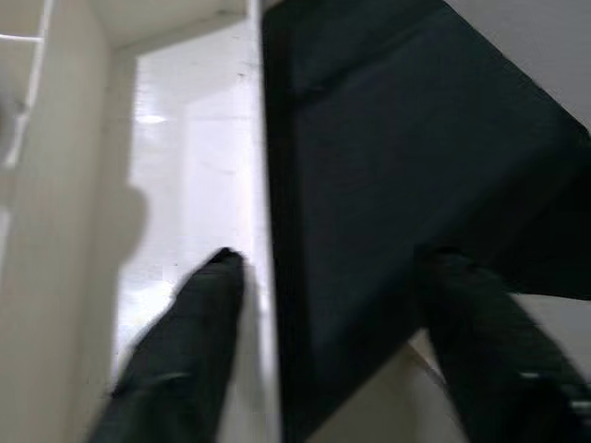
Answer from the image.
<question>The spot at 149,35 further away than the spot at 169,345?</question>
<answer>yep</answer>
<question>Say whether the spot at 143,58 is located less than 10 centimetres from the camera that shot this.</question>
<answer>nope</answer>
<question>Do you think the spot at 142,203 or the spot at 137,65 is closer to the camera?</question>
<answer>spot at 142,203</answer>
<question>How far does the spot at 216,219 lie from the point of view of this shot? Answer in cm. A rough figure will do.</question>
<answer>14</answer>
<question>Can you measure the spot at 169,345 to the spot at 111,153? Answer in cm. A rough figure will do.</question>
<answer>12</answer>
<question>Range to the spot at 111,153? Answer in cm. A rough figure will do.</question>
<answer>16</answer>
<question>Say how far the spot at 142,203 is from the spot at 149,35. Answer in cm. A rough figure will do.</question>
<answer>9</answer>
